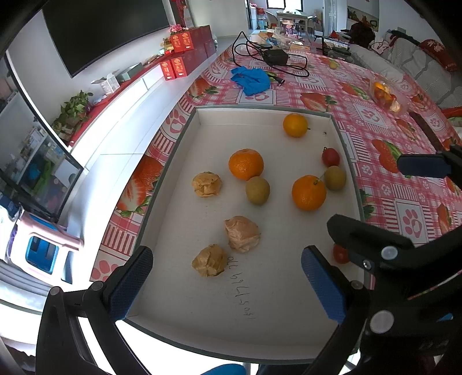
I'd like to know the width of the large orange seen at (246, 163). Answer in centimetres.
Probably around 3.7 centimetres.
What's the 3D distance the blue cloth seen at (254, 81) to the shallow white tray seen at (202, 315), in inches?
Approximately 16.4 inches.
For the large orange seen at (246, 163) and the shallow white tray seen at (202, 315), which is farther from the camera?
The farther one is the large orange.
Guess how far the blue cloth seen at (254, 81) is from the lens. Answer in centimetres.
Roughly 32.6 centimetres.
